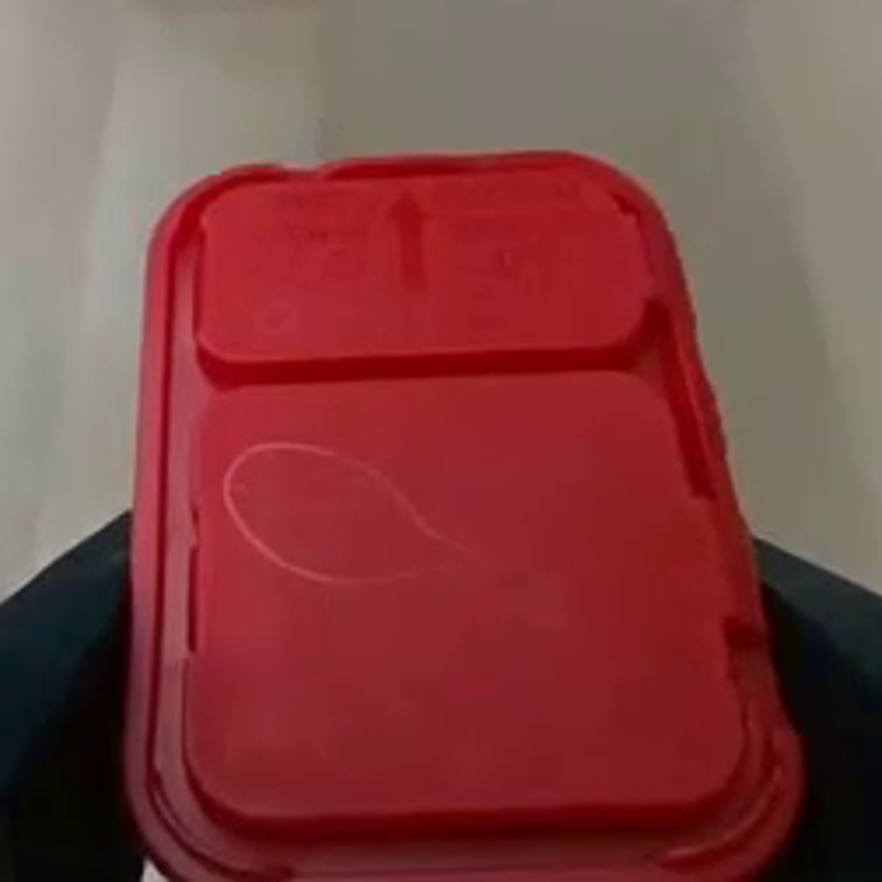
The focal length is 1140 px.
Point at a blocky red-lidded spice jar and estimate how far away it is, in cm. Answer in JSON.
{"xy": [449, 540], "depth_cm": 8.4}
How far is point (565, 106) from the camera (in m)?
0.247
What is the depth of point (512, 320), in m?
0.095
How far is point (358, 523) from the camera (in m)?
0.085
